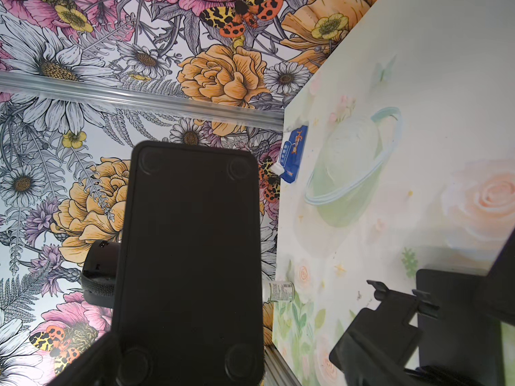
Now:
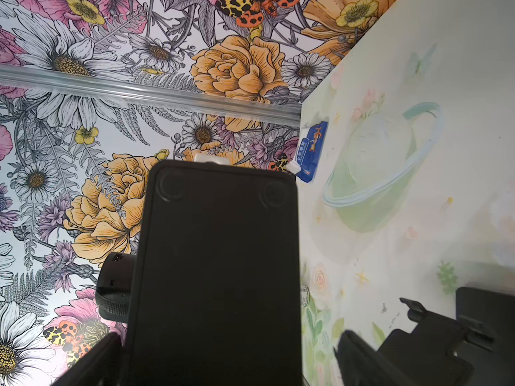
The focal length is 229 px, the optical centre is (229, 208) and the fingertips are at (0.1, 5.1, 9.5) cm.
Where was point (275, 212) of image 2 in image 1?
[240, 184]
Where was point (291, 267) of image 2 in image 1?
[253, 237]
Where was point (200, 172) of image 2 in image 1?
[177, 150]
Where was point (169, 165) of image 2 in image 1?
[149, 145]
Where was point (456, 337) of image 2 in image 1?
[411, 309]
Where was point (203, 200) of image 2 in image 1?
[181, 175]
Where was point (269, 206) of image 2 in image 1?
[235, 179]
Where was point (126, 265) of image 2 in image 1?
[111, 251]
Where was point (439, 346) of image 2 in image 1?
[397, 317]
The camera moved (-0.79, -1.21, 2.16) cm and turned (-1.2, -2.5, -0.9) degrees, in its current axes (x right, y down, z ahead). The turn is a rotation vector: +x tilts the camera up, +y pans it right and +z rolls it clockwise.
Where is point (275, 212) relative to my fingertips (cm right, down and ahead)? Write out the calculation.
Same point in image 1: (240, 184)
Lens distortion: small, but non-square pixels can throw off triangulation
Estimated depth ≈ 8.1 cm
Right of the camera = (x − centre x) × depth ÷ focal length = (275 − 229) × 8.1 ÷ 229 = 1.6 cm
Down from the camera = (y − centre y) × depth ÷ focal length = (212 − 208) × 8.1 ÷ 229 = 0.1 cm
Offset = (right, down, depth) − fingertips = (1.6, 0.1, 8.1) − (0.1, 5.1, 9.5) = (1.5, -5.0, -1.4) cm
If I closed now, would that point be between the fingertips? no
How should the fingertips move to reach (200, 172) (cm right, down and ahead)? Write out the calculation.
Same point in image 1: (177, 150)
Lens distortion: small, but non-square pixels can throw off triangulation
Estimated depth ≈ 8.2 cm
Right of the camera = (x − centre x) × depth ÷ focal length = (200 − 229) × 8.2 ÷ 229 = -1.0 cm
Down from the camera = (y − centre y) × depth ÷ focal length = (172 − 208) × 8.2 ÷ 229 = -1.3 cm
Offset = (right, down, depth) − fingertips = (-1.0, -1.3, 8.2) − (0.1, 5.1, 9.5) = (-1.1, -6.4, -1.3) cm
If I closed now, would that point be between the fingertips? no
